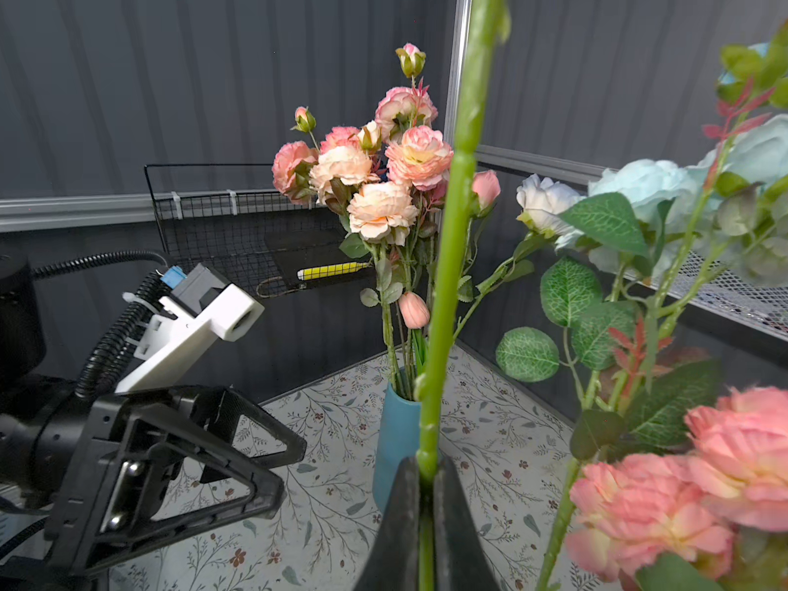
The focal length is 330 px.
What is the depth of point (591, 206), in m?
0.15
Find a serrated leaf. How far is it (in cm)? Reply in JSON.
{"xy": [526, 353], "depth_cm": 20.3}
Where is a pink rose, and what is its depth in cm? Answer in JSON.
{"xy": [421, 156], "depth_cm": 35.9}
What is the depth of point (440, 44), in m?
0.69
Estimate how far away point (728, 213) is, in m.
0.16
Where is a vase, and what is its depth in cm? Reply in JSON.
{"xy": [398, 440], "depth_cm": 42.9}
